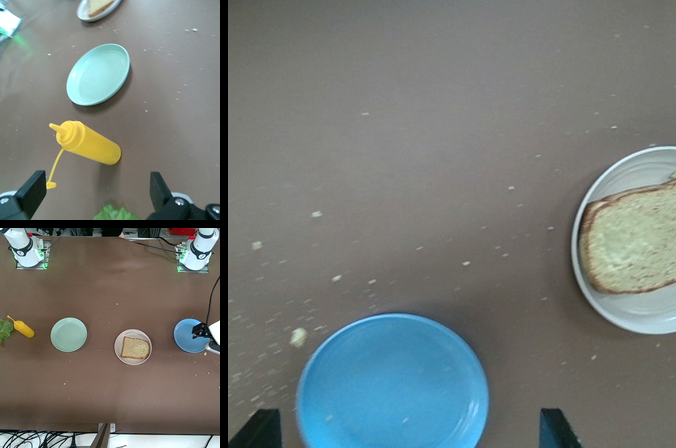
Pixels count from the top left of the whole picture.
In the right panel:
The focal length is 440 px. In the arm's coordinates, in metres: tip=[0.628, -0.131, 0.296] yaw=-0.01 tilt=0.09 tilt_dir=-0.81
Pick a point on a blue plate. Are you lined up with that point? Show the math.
Blue plate: pixel (391, 402)
Spot straight below the gripper: (412, 268)
Offset right in the image ≈ -0.028 m
Offset up in the image ≈ -0.145 m
Image right, in the arm's axes = (cos(yaw), sin(yaw)) = (cos(-0.01), sin(-0.01)) = (1.000, -0.010)
Image up, in the arm's axes = (-sin(yaw), cos(yaw)) = (0.010, 1.000)
Move = offset right × image right + offset up × image up = -0.028 × (1.000, -0.010) + (-0.145) × (0.010, 1.000) = (-0.029, -0.145) m
New position = tip + move = (0.628, -0.131) + (-0.029, -0.145) = (0.599, -0.276) m
Distance to move = √((-0.029)² + (-0.145)²) = 0.148 m
Lined up (within 0.02 m)? 0.148 ≥ 0.02, so no
